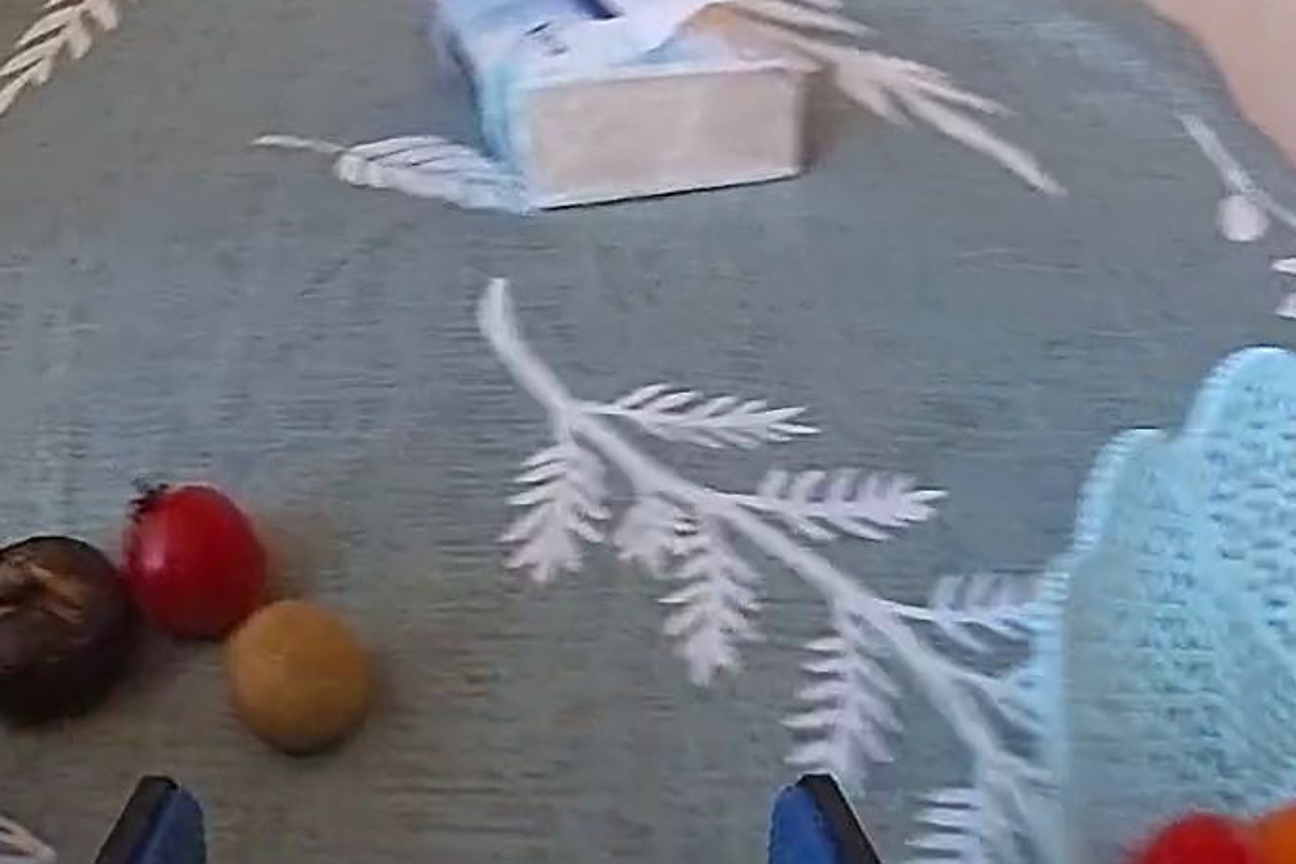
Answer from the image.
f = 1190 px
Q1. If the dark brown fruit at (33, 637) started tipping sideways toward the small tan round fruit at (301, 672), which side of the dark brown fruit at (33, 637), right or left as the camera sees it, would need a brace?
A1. right

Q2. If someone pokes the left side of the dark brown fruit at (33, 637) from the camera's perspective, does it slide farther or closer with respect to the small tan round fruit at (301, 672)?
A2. closer

